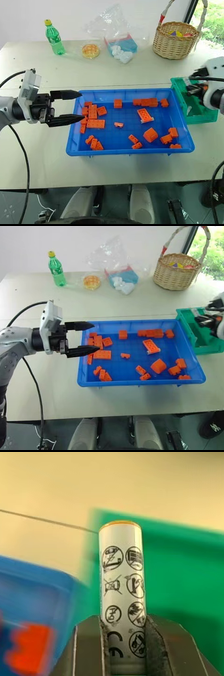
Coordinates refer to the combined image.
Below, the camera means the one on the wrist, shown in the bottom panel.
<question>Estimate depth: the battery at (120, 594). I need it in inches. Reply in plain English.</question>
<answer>In camera coordinates, the battery at (120, 594) has a depth of 3.7 inches.</answer>
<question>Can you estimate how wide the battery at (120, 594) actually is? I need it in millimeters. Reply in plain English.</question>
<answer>For the battery at (120, 594), the width is 13 millimeters.</answer>
